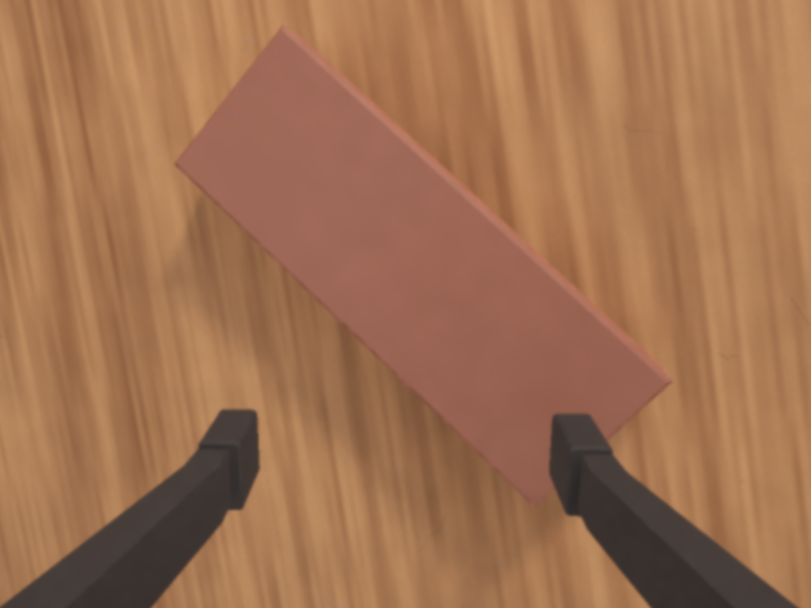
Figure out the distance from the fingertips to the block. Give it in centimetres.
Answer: 4.1 cm
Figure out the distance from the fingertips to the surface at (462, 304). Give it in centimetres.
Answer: 3.5 cm
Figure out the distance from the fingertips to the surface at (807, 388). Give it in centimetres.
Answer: 10.3 cm
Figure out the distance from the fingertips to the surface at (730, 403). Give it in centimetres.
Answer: 8.8 cm
